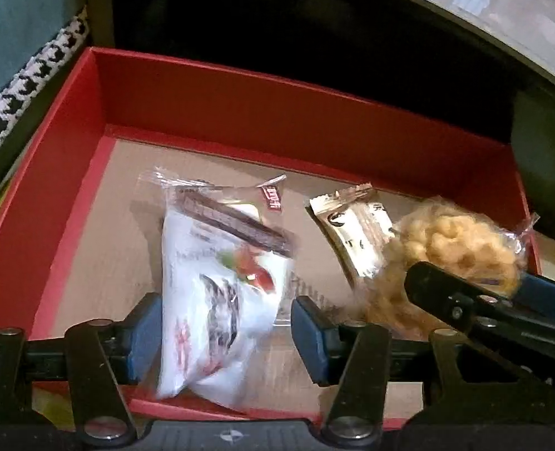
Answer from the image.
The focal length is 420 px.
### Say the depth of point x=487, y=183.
The z-distance from the camera to point x=487, y=183 is 265mm.

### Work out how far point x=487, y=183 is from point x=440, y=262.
distance from point x=487, y=183 to point x=440, y=262 is roughly 125mm

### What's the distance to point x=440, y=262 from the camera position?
In this image, the depth of point x=440, y=262 is roughly 175mm.

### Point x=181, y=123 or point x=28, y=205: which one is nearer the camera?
Weighing point x=181, y=123 against point x=28, y=205 for camera distance, the nearer is point x=28, y=205.

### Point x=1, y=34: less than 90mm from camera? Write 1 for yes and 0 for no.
0

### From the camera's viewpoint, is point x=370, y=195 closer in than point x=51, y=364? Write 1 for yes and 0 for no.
0

